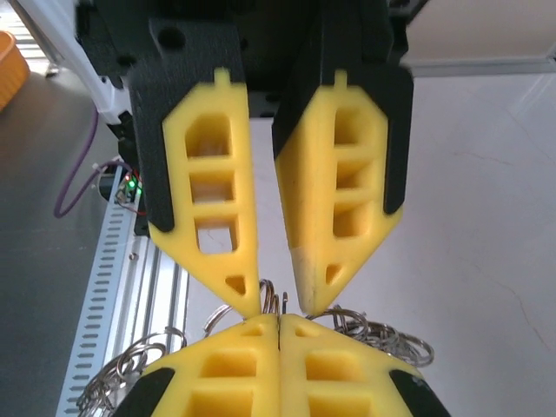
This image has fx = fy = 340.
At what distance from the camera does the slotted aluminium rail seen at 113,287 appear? About 0.43 m.
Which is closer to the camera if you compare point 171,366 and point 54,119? Point 171,366 is nearer the lens.
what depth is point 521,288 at Estimated at 0.43 m.
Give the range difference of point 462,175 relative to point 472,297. Point 462,175 sits 0.09 m further back.
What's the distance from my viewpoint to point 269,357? Depth: 0.07 m.
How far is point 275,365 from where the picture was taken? About 0.07 m.
